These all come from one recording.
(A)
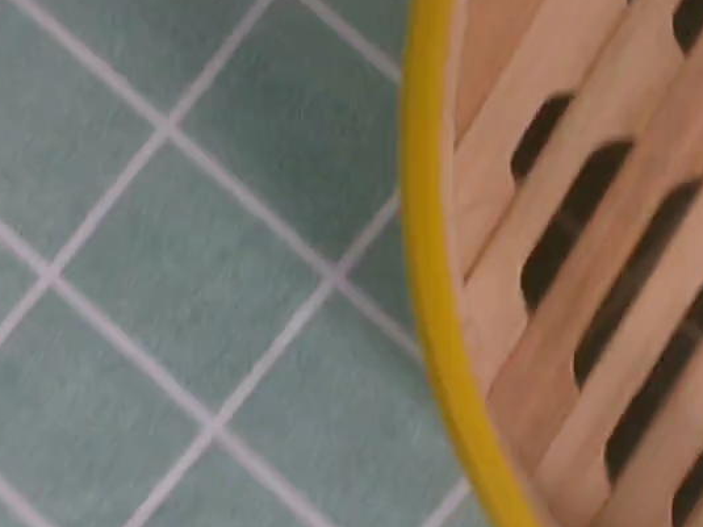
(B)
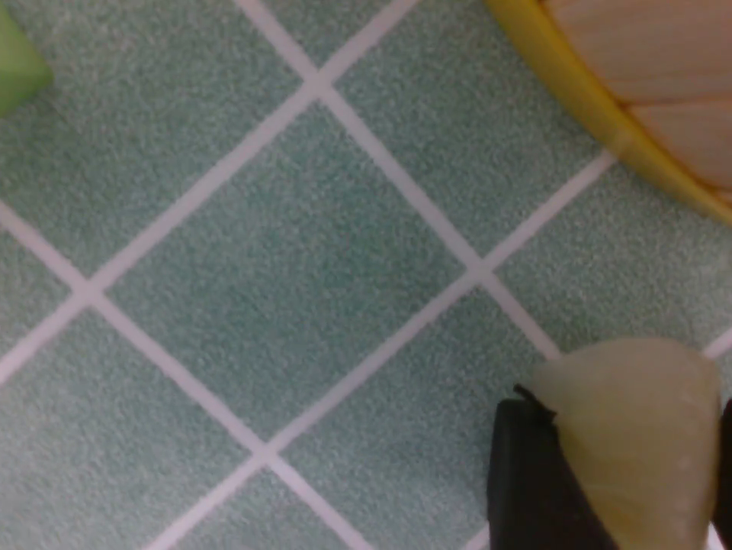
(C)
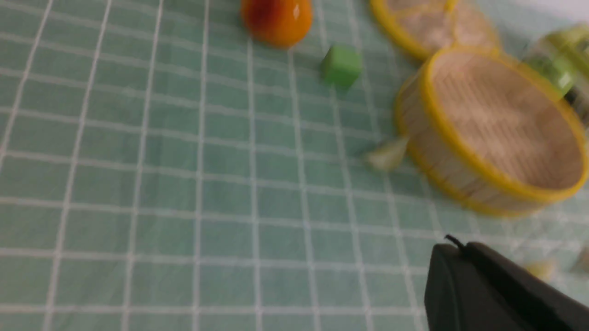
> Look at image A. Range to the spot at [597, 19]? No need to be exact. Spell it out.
Twenty-two centimetres
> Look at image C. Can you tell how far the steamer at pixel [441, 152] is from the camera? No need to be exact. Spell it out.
Forty-three centimetres
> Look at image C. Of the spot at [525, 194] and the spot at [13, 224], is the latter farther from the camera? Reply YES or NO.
NO
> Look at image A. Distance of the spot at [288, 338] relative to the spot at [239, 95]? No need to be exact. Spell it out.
Five centimetres
